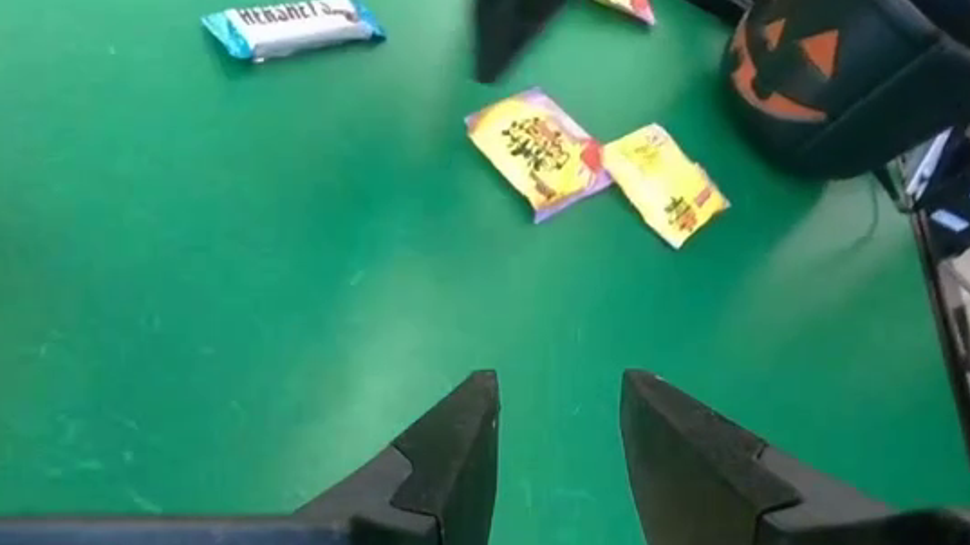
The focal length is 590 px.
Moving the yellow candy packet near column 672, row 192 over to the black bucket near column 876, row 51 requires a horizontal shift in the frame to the right.
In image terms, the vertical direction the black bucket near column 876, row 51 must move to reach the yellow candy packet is down.
